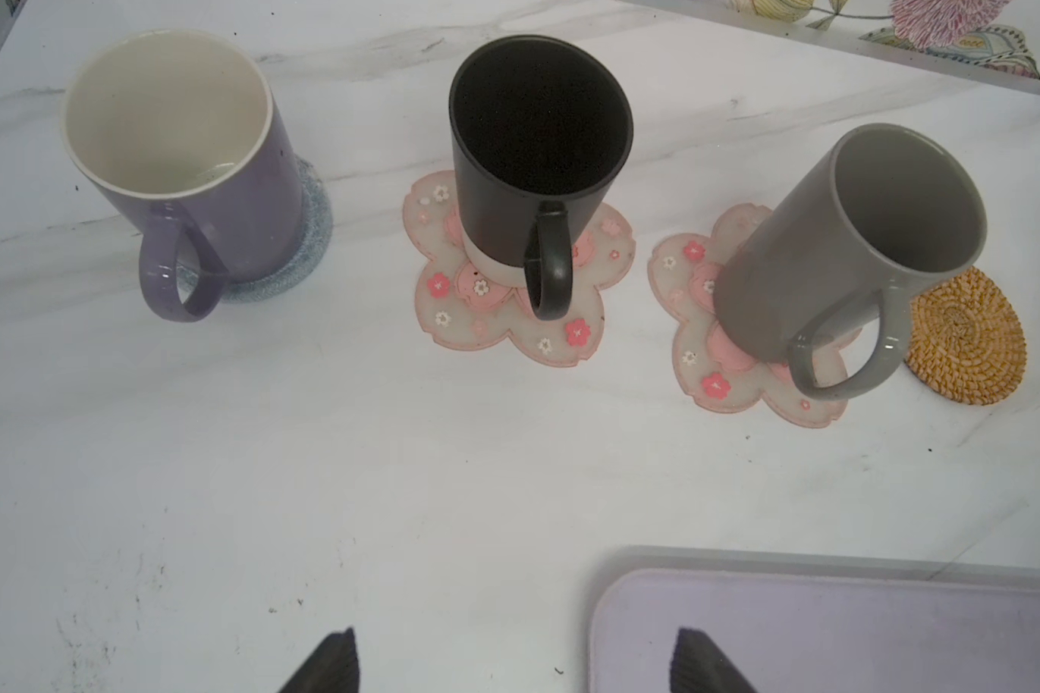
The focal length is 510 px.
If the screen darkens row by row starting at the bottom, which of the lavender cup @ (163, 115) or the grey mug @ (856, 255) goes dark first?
The grey mug.
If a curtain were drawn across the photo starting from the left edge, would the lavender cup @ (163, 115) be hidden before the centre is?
Yes.
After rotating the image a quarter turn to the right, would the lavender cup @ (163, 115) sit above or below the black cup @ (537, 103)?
Above.
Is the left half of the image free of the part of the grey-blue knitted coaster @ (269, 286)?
No.
